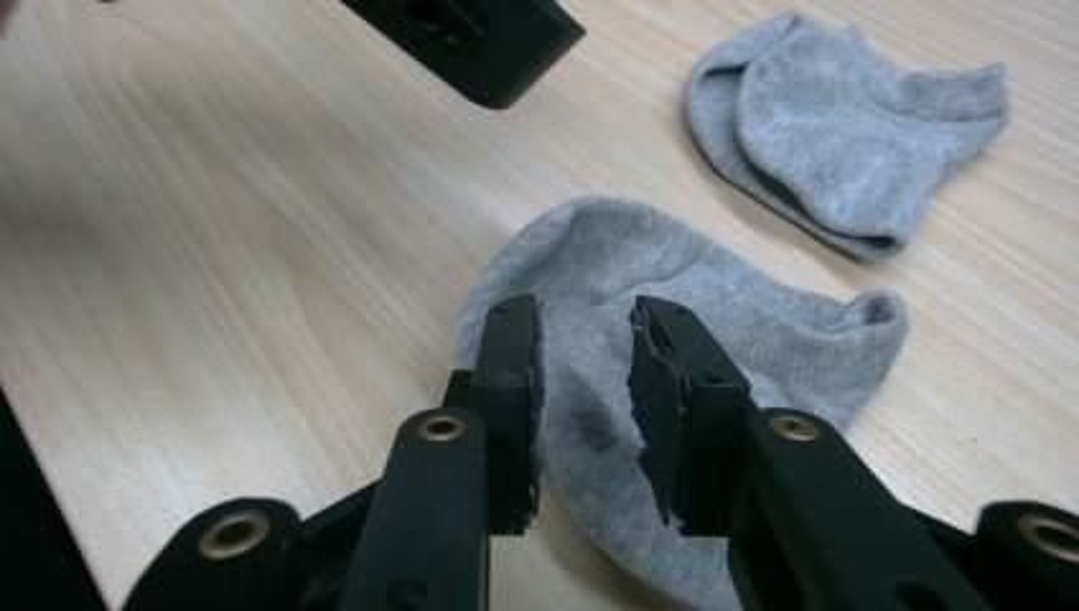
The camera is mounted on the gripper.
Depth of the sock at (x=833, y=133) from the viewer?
16.0 cm
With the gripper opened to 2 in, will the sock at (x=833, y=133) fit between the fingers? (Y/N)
N
